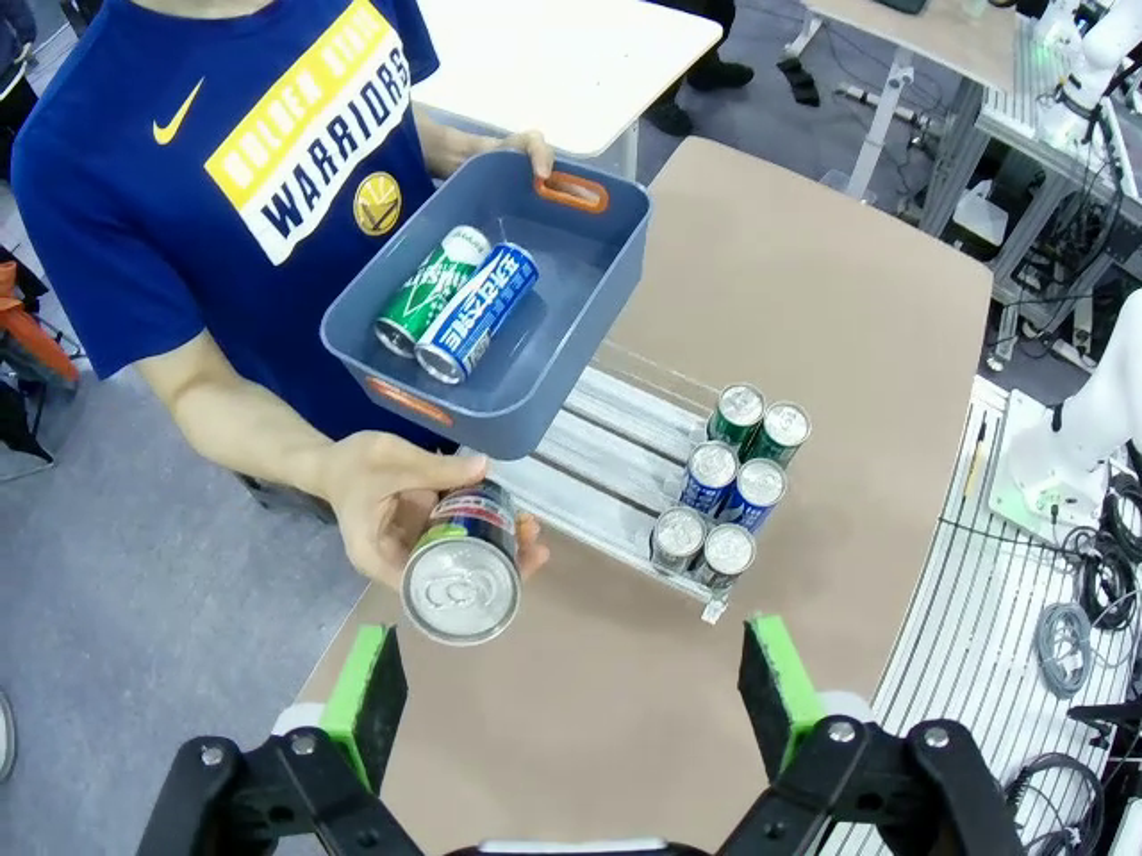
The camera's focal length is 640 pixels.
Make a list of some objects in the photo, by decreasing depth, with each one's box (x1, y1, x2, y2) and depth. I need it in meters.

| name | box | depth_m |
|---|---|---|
| white slatted rack | [981, 16, 1071, 139] | 1.474 |
| green soda can | [707, 383, 765, 451] | 0.667 |
| green soda can | [742, 401, 812, 465] | 0.656 |
| blue soda can | [680, 440, 737, 515] | 0.640 |
| blue soda can | [719, 458, 787, 533] | 0.631 |
| silver can | [651, 506, 705, 572] | 0.630 |
| silver can | [694, 524, 755, 590] | 0.620 |
| green soda can | [375, 226, 491, 358] | 0.546 |
| blue soda can | [416, 243, 539, 385] | 0.527 |

